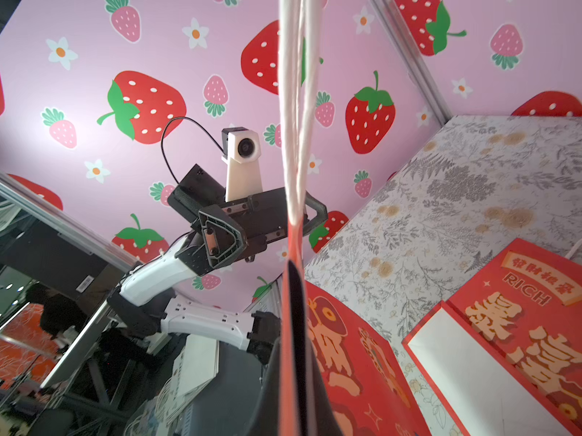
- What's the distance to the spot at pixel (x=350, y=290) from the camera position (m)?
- The depth is 0.637 m.
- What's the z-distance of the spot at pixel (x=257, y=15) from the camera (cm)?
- About 62.2 cm from the camera.
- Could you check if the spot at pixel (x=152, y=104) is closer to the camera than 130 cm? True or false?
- True.
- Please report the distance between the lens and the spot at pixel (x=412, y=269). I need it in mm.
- Looks like 545 mm.
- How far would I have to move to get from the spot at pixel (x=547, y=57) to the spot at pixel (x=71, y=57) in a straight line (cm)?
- It's about 103.4 cm.
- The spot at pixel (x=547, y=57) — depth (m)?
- Somewhere near 0.460 m.
